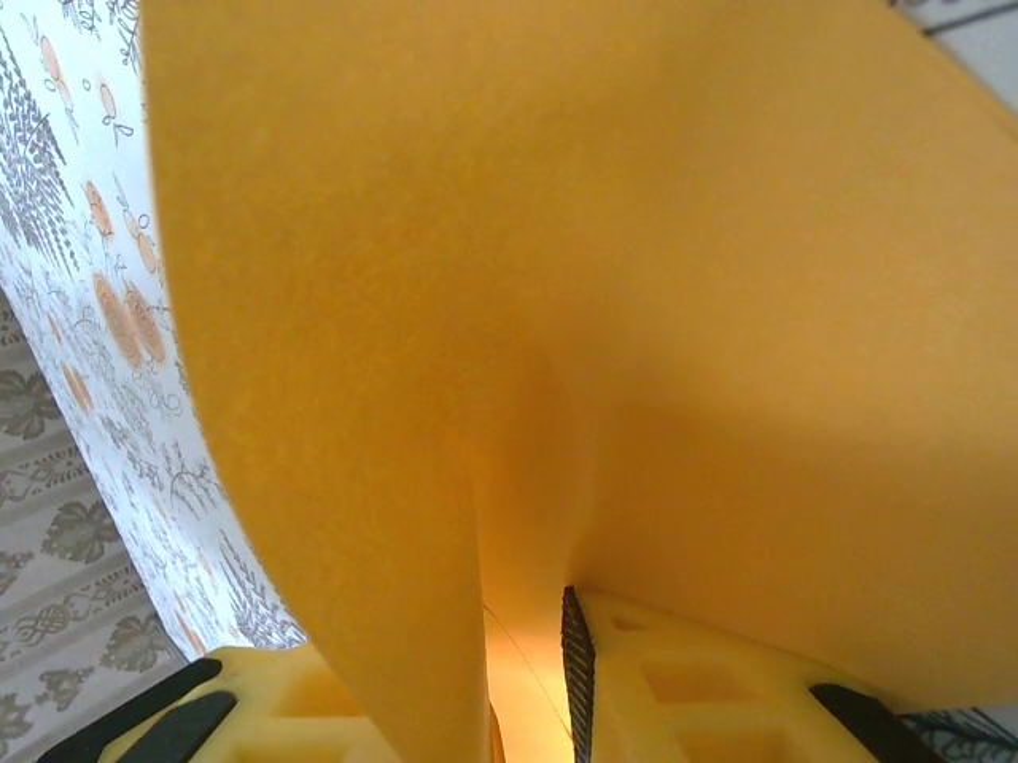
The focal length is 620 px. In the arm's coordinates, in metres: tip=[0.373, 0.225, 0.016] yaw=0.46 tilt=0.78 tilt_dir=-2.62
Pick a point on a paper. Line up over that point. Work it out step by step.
Paper: pixel (557, 239)
Going straight down, the gripper lands at: (537, 603)
Gap right in the image: about 0.002 m
Gap up in the image: about 0.056 m
Image right, in the arm's axes = (cos(yaw), sin(yaw)) = (cos(0.46), sin(0.46)) = (0.896, 0.444)
Image up, in the arm's axes = (-sin(yaw), cos(yaw)) = (-0.444, 0.896)
Move = gap right * image right + gap up * image up = 0.002 * (0.896, 0.444) + 0.056 * (-0.444, 0.896) = (-0.023, 0.051) m
Goal = tip + move = (0.373, 0.225) + (-0.023, 0.051) = (0.350, 0.276) m
Length of the move = sqrt((-0.023)^2 + 0.051^2) = 0.056 m
Lined up already (within 0.02 m)? 0.056 >= 0.02, so no
